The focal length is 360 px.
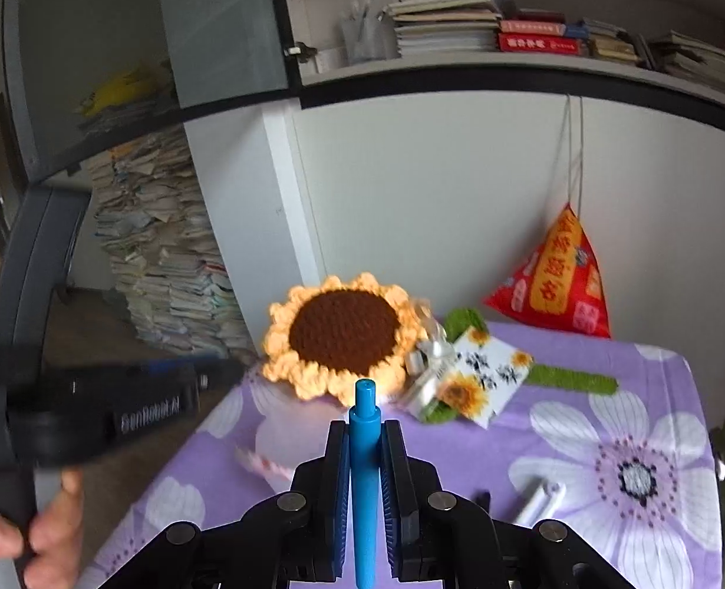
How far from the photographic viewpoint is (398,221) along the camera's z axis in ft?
2.242

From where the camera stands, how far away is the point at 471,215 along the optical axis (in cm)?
61.6

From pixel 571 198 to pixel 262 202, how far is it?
58.1 cm

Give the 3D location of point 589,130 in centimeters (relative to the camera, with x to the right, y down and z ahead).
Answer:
(35.2, -27.0, 45.0)

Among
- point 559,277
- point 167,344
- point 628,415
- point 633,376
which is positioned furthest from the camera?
point 167,344

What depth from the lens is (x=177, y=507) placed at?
287mm

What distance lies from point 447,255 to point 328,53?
0.483 m

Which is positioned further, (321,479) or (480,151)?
(480,151)

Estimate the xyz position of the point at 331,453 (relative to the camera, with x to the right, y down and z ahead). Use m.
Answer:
(-0.009, 0.044, 0.095)

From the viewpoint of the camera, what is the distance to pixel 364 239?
737 millimetres

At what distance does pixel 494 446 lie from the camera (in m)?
0.311

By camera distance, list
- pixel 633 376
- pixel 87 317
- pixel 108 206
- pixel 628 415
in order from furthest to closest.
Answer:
pixel 87 317 > pixel 108 206 > pixel 633 376 > pixel 628 415

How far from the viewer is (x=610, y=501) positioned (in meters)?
0.228

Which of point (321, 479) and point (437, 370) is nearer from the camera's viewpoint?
point (321, 479)

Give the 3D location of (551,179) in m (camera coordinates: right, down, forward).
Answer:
(0.307, -0.197, 0.520)

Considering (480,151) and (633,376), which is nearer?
(633,376)

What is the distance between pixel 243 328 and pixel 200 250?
28.2 centimetres

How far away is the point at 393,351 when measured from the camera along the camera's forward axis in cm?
40.2

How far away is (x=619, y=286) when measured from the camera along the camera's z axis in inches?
21.51

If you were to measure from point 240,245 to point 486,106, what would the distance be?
0.590 m

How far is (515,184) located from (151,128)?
0.557 metres

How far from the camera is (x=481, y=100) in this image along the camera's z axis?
50.4 cm

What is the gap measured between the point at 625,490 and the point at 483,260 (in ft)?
1.578
